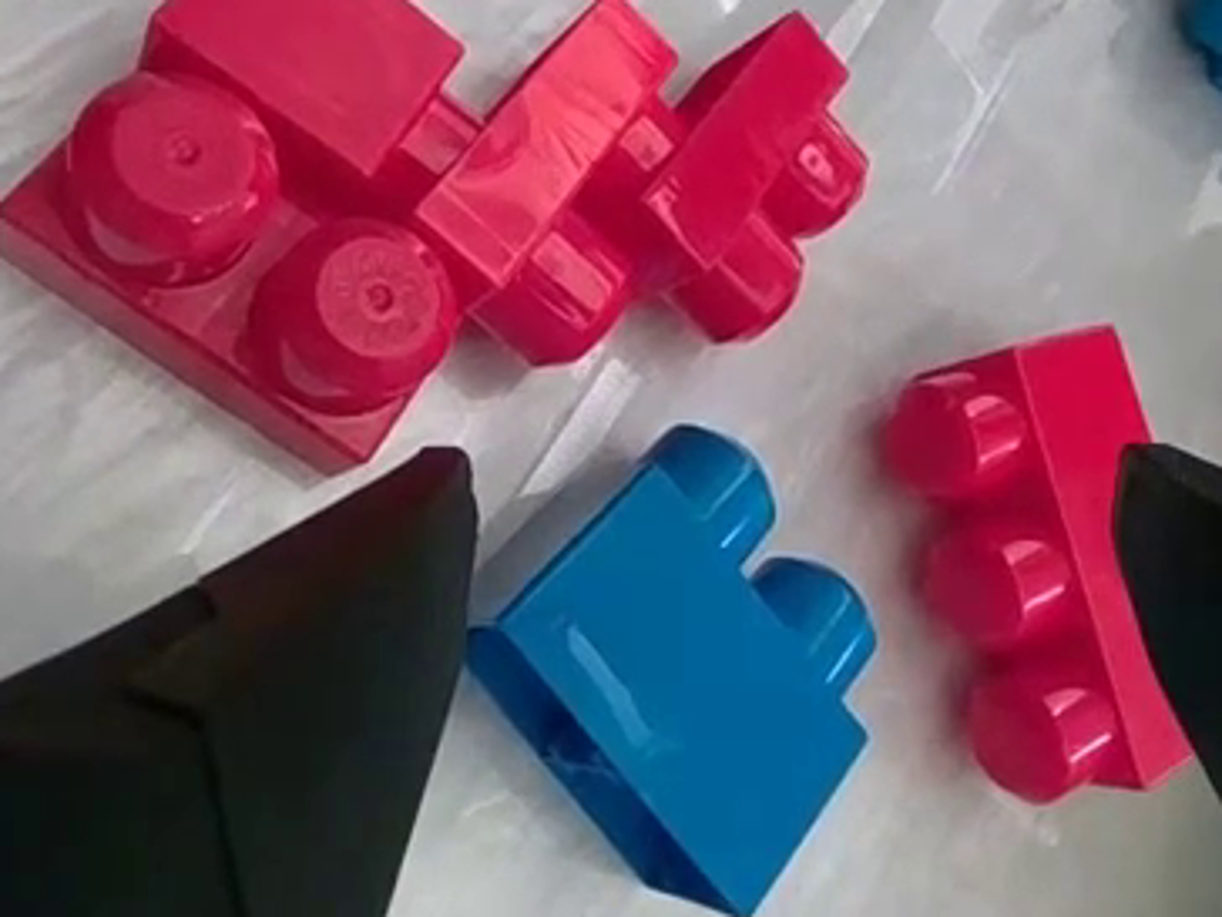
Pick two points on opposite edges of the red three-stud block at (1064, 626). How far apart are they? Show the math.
True span: about 9.3 cm
Edges: (988, 353), (1109, 787)
Apparent span = sqrt((1109 - 988)^2 + (787 - 353)^2) = 451 px
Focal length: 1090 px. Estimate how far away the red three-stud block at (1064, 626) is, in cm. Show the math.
Depth = focal length * true span / apparent span = 1090 * 9.3 / 451 = 22.5 cm
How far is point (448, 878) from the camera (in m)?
0.178
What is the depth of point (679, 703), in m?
0.171
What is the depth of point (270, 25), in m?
0.166
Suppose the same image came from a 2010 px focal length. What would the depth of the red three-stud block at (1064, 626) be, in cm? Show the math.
Depth = focal length * true span / apparent span = 2010 * 9.3 / 451 = 41.4 cm
